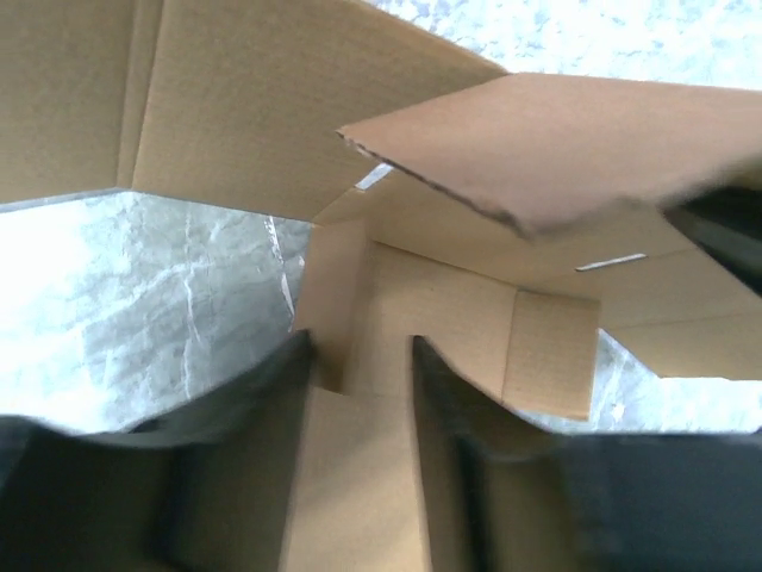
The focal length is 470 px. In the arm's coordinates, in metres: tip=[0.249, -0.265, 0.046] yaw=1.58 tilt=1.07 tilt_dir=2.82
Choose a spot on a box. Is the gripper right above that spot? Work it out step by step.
Box: pixel (210, 101)
Going straight down, the gripper lands at: (358, 344)
Gap right in the picture ≈ -0.053 m
Gap up in the picture ≈ 0.055 m
Picture right, in the arm's axes = (cos(yaw), sin(yaw)) = (cos(1.58), sin(1.58)) = (-0.009, 1.000)
Picture up, in the arm's axes = (-sin(yaw), cos(yaw)) = (-1.000, -0.009)
Move = gap right · picture right + gap up · picture up = -0.053 · (-0.009, 1.000) + 0.055 · (-1.000, -0.009) = (-0.055, -0.053) m
Target = tip + move = (0.249, -0.265) + (-0.055, -0.053) = (0.194, -0.318) m
Distance to move = √((-0.055)² + (-0.053)²) = 0.076 m
Lined up (within 0.02 m)? 0.076 ≥ 0.02, so no
